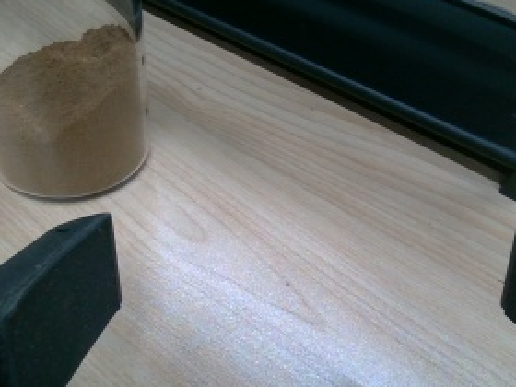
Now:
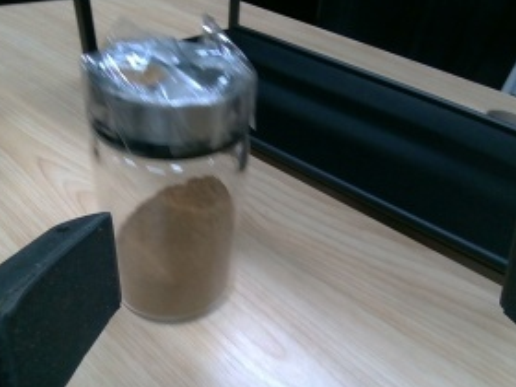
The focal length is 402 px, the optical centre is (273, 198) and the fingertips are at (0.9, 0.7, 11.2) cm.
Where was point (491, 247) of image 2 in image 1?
[467, 128]
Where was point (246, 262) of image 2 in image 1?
[166, 138]
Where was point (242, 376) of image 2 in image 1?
[147, 261]
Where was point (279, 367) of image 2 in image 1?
[195, 251]
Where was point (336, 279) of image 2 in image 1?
[277, 158]
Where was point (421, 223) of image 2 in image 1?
[389, 103]
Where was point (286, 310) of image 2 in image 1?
[211, 190]
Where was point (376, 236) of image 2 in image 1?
[330, 117]
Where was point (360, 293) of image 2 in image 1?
[304, 174]
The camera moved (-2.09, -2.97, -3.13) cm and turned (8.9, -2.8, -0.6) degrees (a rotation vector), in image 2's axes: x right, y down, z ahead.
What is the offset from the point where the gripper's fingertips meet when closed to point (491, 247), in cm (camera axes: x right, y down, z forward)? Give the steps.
In image 1: (467, 128)
Lens distortion: small
Without the rotation = (467, 128) rotated by (-8.9, 2.8, 0.6) degrees = (489, 192)
Disparity in y = 192 - 247 = -55 px
Pixels from centre = 192 - 198 = -6 px
Depth = (focal length * move down - pixels from centre * move ahead) / disparity = (402 * (-2.97) - (-6) * (-3.13)) / (-55) = (-1193.94 - 18.78) / (-55) = -1212.72 / (-55) = 22.0 cm
Right of the camera = (x - centre x) * depth / focal length = (491 - 273) * 22.0 / 402 = 11.9 cm
Down from the camera = (y - centre y) * depth / focal length = (247 - 198) * 22.0 / 402 = 2.7 cm
Offset = (right, down, depth) - fingertips = (11.9, 2.7, 22.0) - (0.9, 0.7, 11.2) = (11.0, 2.0, 10.8) cm
Between the fingers? no
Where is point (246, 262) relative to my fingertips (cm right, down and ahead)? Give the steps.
In image 1: (166, 138)
Lens distortion: small
Without the rotation = (166, 138) rotated by (-8.9, 2.8, 0.6) degrees = (188, 200)
Disparity in y = 200 - 262 = -62 px
Pixels from centre = 200 - 198 = 2 px
Depth = (focal length * move down - pixels from centre * move ahead) / disparity = (402 * (-2.97) - 2 * (-3.13)) / (-62) = (-1193.94 - (-6.26)) / (-62) = -1187.68 / (-62) = 19.2 cm
Right of the camera = (x - centre x) * depth / focal length = (246 - 273) * 19.2 / 402 = -1.3 cm
Down from the camera = (y - centre y) * depth / focal length = (262 - 198) * 19.2 / 402 = 3.1 cm
Offset = (right, down, depth) - fingertips = (-1.3, 3.1, 19.2) - (0.9, 0.7, 11.2) = (-2.2, 2.4, 8.0) cm
Between the fingers? no
